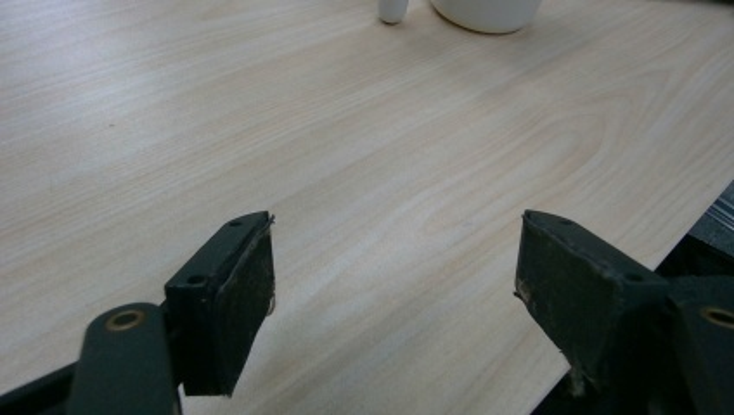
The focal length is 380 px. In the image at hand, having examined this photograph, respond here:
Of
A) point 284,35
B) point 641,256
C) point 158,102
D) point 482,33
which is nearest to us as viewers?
point 641,256

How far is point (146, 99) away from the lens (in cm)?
17.2

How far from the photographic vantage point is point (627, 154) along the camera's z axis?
0.184m

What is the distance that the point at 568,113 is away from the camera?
19.7 centimetres

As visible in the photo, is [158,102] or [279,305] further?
[158,102]

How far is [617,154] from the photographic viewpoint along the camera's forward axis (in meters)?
0.183

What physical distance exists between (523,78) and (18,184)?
239 mm

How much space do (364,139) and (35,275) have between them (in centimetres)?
13.0

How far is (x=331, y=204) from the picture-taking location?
150 mm

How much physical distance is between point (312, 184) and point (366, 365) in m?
0.073

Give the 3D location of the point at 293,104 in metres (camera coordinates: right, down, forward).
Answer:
(-0.035, -0.049, 0.180)

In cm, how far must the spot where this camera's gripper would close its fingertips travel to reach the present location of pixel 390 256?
2.8

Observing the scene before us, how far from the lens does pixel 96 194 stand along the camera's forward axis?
142mm

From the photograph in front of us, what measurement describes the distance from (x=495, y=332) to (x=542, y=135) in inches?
4.18

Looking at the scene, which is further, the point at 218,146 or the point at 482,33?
the point at 482,33

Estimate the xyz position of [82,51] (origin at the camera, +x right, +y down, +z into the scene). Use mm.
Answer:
(-143, -79, 186)

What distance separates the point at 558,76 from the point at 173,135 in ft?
0.674

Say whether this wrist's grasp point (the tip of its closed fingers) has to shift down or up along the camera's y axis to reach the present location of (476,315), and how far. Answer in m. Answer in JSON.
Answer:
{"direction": "down", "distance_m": 0.030}

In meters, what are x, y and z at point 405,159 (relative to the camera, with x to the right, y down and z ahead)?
(0.017, -0.021, 0.167)

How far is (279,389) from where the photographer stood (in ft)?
0.364

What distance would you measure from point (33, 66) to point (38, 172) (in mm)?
69

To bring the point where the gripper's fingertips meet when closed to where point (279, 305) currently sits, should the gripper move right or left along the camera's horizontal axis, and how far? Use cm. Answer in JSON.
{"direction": "left", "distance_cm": 3.9}

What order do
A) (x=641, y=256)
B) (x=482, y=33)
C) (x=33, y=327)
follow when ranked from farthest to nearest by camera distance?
(x=482, y=33)
(x=641, y=256)
(x=33, y=327)

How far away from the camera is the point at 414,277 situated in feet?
0.445

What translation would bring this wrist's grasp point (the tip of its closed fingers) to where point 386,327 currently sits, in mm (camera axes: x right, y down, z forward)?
(-3, 32, 11)

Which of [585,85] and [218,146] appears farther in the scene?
[585,85]

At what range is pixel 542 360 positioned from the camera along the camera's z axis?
0.124 m
